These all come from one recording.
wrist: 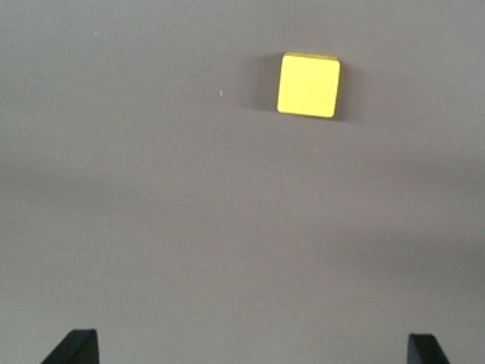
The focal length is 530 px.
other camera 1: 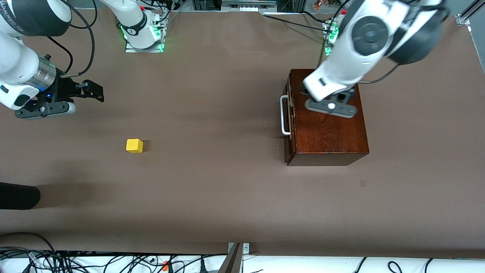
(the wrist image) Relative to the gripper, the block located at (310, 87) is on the right.
